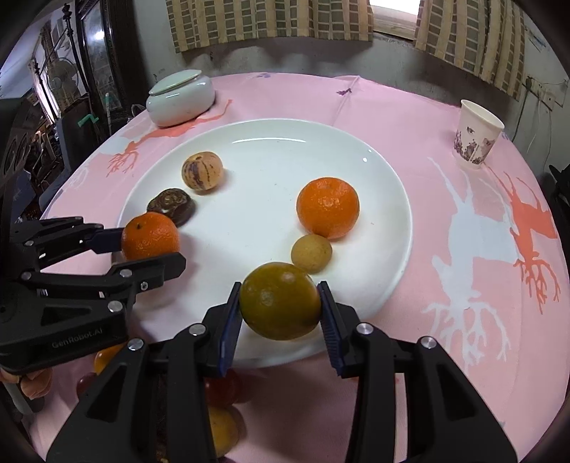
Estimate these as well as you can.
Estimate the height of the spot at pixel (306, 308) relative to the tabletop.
54 mm.

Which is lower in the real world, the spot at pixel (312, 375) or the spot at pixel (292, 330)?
The spot at pixel (312, 375).

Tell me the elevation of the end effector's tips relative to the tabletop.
22 mm.

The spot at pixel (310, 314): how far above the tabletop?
51 mm.

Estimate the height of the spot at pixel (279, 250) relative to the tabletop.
0 mm.

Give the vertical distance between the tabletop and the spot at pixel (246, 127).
20 mm.

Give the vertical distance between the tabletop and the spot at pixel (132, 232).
58 mm.

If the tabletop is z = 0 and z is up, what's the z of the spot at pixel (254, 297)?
56 mm.

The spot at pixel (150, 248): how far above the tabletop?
52 mm.

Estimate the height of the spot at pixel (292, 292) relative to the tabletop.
58 mm.

